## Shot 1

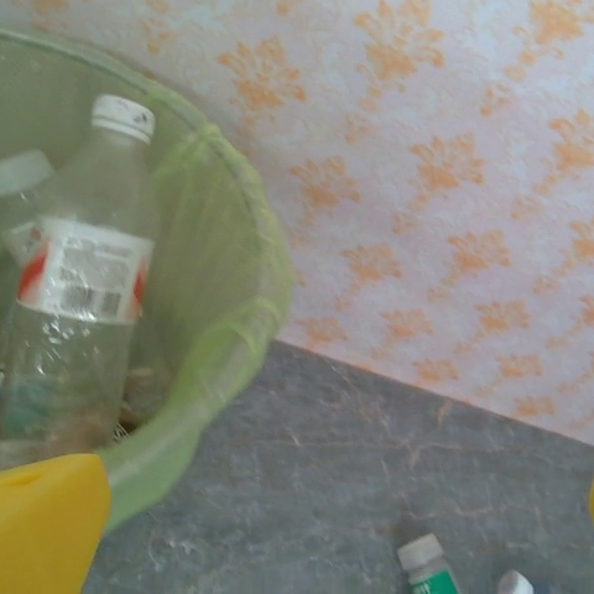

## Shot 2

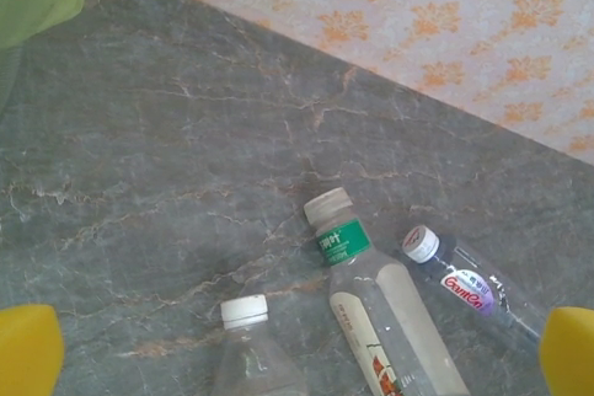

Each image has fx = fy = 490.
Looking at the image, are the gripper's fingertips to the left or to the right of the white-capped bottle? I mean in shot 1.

right

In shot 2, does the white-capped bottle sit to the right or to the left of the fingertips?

right

